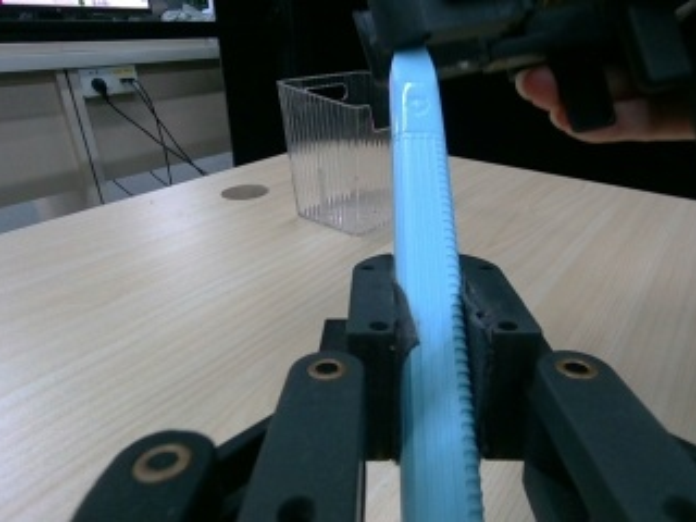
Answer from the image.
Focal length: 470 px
Which object, the spot at (68, 286) or the spot at (212, 151), has more distance to the camera?
spot at (212, 151)

the spot at (3, 303) or the spot at (427, 327) nearer to camera
spot at (427, 327)

Is the spot at (3, 53) in excess of 65cm from the lens?
yes

Would you say the spot at (647, 303) sits under 70cm away from the camera?
yes

depth from camera for the spot at (162, 329)
[centimetres] Leave out the unit.
28.4

I'm wondering how far the spot at (647, 303) is from the spot at (162, 329). [centimetres] Leave out the unit.
30.0

Now find how far the spot at (212, 151) is from the spot at (3, 53). [centimetres] Leave out the unit.
71.2

How far is the spot at (68, 286) away from the spot at (427, 327)? [centimetres] Leave out the unit.
32.0

